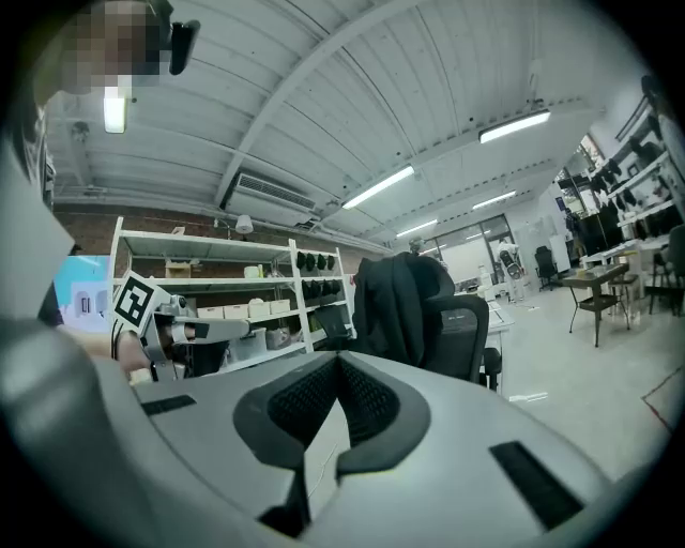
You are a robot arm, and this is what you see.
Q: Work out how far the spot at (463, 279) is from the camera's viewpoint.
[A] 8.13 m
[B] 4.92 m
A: B
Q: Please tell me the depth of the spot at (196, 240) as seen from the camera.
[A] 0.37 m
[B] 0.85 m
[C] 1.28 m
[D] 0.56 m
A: C
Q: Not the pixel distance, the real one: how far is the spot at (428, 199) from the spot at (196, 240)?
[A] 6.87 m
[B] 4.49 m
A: B
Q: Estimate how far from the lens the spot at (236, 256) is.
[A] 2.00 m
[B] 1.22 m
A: A
